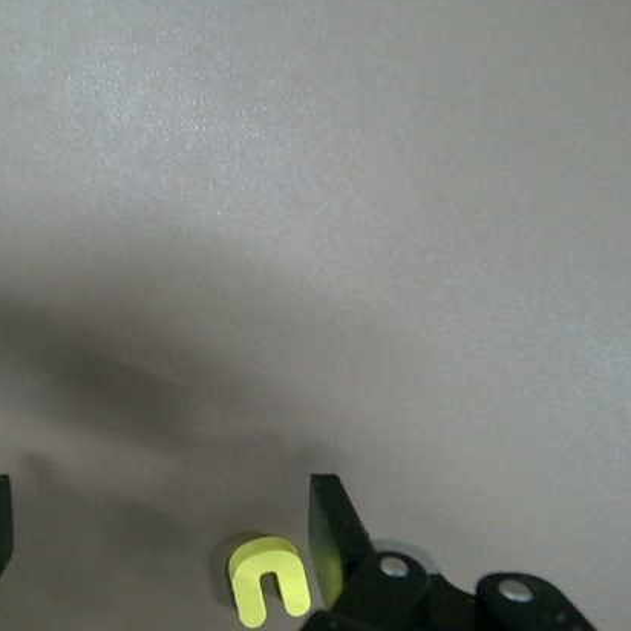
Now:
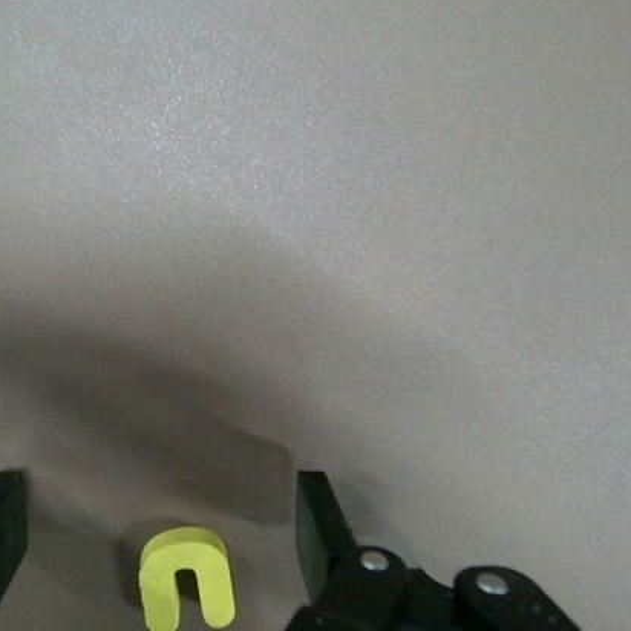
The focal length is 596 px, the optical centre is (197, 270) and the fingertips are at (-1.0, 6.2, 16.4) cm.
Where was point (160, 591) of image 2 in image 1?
[249, 592]
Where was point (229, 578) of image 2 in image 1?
[304, 577]
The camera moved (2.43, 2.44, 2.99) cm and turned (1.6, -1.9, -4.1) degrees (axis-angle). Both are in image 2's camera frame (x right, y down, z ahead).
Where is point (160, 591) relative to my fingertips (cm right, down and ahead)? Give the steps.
In image 1: (249, 592)
Lens distortion: small
Without the rotation = (249, 592) rotated by (-1.6, 1.9, 4.1) degrees = (246, 618)
Disparity in x = 246 - 160 = 86 px
Pixels from centre = 246 - 197 = 49 px
Depth = (focal length · move right - pixels from centre · move ahead) / disparity = (596 · 2.43 - 49 · 2.99) / 86 = (1448.28 - 146.51) / 86 = 1301.77 / 86 = 15.1 cm
Right of the camera = (x - centre x) · depth / focal length = (160 - 197) · 15.1 / 596 = -0.9 cm
Down from the camera = (y - centre y) · depth / focal length = (591 - 270) · 15.1 / 596 = 8.1 cm
Offset = (right, down, depth) - fingertips = (-0.9, 8.1, 15.1) - (-1.0, 6.2, 16.4) = (0.1, 1.9, -1.3) cm
Between the fingers? no
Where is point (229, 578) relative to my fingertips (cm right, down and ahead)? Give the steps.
In image 1: (304, 577)
Lens distortion: small
Without the rotation = (304, 577) rotated by (-1.6, 1.9, 4.1) degrees = (303, 608)
Disparity in x = 303 - 229 = 74 px
Pixels from centre = 303 - 197 = 106 px
Depth = (focal length · move right - pixels from centre · move ahead) / disparity = (596 · 2.43 - 106 · 2.99) / 74 = (1448.28 - 316.94) / 74 = 1131.34 / 74 = 15.3 cm
Right of the camera = (x - centre x) · depth / focal length = (229 - 197) · 15.3 / 596 = 0.8 cm
Down from the camera = (y - centre y) · depth / focal length = (578 - 270) · 15.3 / 596 = 7.9 cm
Offset = (right, down, depth) - fingertips = (0.8, 7.9, 15.3) - (-1.0, 6.2, 16.4) = (1.8, 1.7, -1.1) cm
Between the fingers? maybe
